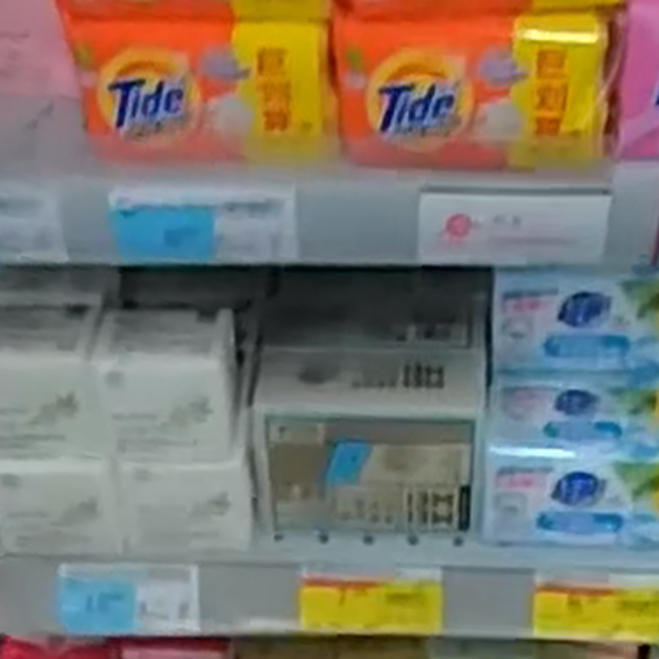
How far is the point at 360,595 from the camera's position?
30.26 inches

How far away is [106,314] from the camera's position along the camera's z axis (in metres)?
0.73

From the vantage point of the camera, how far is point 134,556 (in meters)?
0.77

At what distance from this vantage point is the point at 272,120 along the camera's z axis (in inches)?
23.43

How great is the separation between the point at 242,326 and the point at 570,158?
28.8cm

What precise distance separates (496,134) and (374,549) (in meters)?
0.28

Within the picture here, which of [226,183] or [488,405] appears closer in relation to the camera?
[226,183]

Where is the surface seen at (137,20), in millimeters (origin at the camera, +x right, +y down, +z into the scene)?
(-77, -123, 582)

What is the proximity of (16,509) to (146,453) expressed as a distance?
82mm

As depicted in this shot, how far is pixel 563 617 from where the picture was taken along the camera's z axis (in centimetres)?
76.0

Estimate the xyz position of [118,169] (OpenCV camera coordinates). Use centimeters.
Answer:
(-9.0, -6.8, 61.0)

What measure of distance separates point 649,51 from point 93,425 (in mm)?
333

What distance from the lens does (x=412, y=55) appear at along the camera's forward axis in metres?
0.58

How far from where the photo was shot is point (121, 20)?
1.910 ft

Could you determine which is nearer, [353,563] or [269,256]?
[269,256]

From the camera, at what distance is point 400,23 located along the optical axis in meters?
0.57

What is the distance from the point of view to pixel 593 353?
77.4 cm

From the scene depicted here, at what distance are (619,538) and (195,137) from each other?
0.32 meters

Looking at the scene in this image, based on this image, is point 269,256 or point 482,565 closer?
point 269,256

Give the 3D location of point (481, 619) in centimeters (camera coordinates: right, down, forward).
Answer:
(9.4, 18.0, 85.2)

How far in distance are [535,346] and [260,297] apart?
168 millimetres
